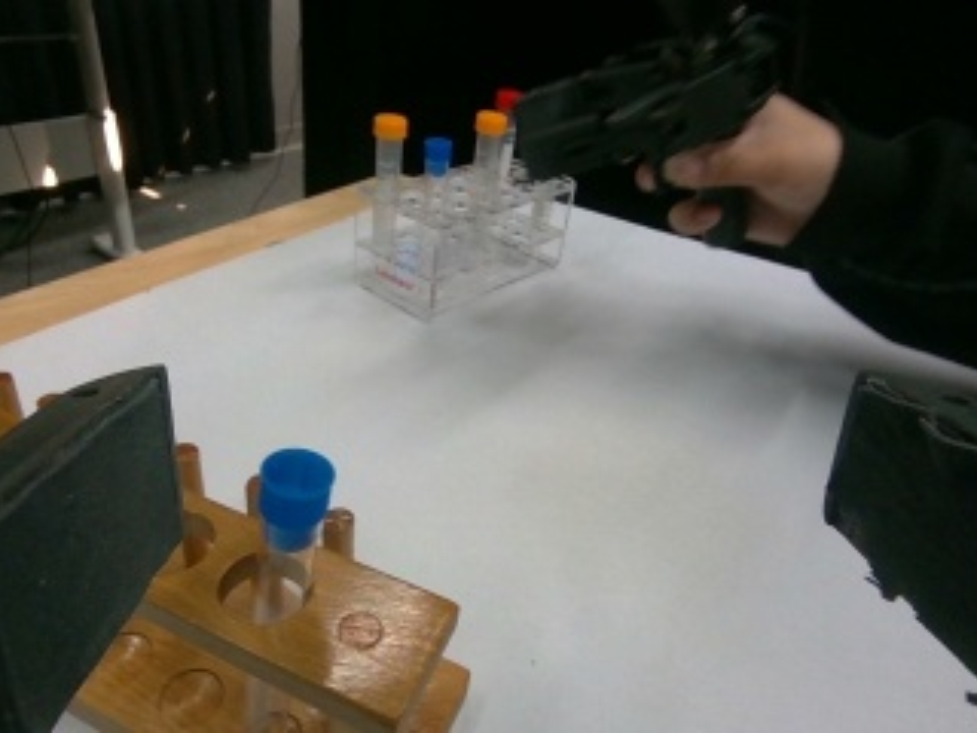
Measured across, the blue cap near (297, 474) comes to 0.6 inches.
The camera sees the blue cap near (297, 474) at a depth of 5.8 inches.
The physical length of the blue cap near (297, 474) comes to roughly 0.9 inches.
